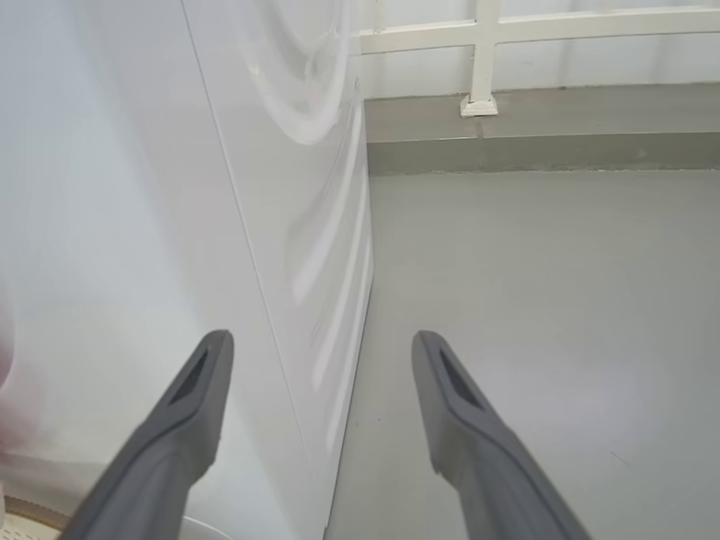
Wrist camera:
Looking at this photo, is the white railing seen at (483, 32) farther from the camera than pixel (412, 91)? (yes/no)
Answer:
No.
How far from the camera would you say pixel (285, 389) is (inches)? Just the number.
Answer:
11.2
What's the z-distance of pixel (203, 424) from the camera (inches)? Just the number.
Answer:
3.1
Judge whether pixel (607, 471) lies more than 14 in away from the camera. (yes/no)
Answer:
Yes.
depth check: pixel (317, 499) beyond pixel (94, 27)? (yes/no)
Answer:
Yes.
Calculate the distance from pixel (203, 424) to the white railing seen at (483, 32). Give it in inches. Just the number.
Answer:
43.6
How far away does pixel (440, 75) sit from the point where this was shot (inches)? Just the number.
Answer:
46.2
